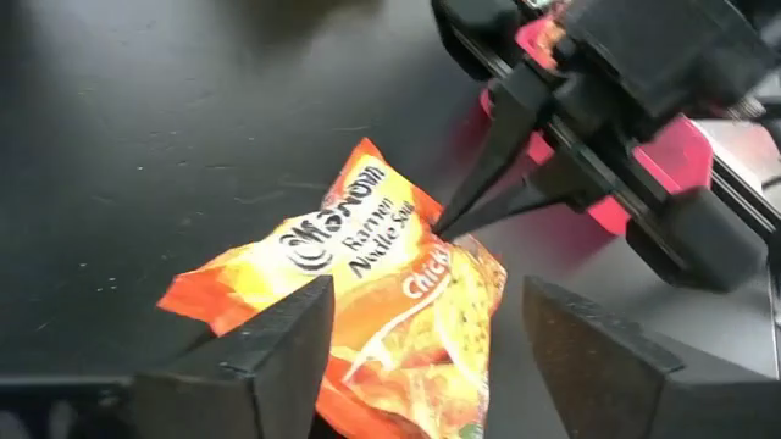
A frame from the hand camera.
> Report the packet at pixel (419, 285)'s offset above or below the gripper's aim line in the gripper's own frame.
3.0 cm down
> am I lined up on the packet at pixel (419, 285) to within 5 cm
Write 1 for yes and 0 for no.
1
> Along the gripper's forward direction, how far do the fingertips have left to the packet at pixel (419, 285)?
approximately 5.7 cm
